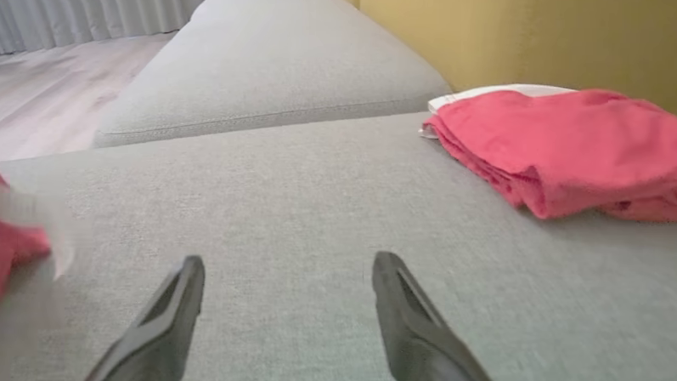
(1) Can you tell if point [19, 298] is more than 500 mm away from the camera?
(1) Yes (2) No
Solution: 2
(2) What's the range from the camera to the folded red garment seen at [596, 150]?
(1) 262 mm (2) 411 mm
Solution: 1
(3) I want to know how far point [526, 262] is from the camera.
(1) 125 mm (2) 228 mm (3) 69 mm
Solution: 2
